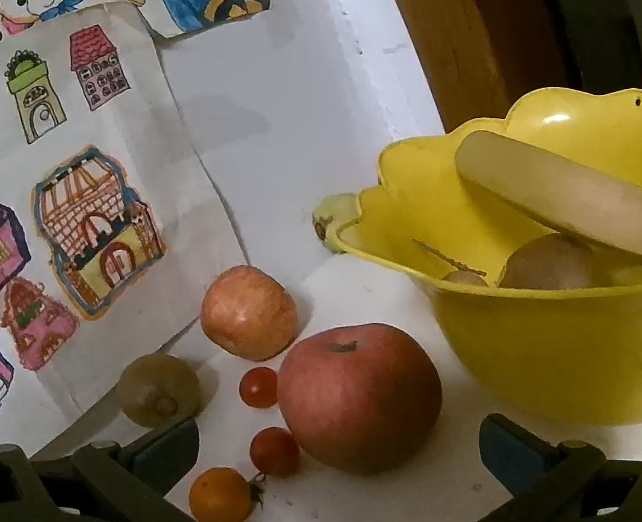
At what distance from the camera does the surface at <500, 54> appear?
37.1 cm.
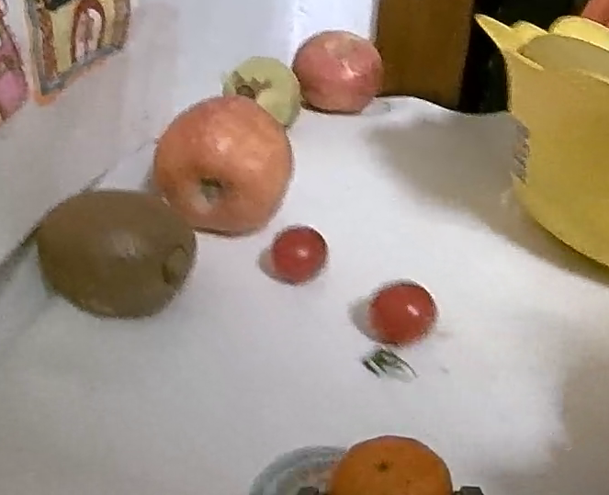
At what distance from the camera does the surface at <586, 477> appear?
20.0 cm.
